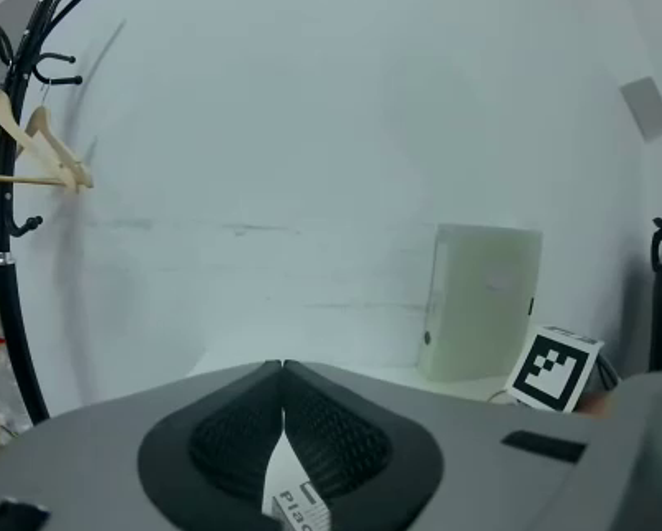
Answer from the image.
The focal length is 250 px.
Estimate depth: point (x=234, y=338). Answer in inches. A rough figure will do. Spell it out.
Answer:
twenty inches
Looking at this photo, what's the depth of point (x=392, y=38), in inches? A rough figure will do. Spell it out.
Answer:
seventeen inches
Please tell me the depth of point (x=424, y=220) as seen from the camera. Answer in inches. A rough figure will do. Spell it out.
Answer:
twenty inches
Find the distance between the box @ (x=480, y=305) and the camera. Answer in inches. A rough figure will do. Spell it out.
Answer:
nineteen inches
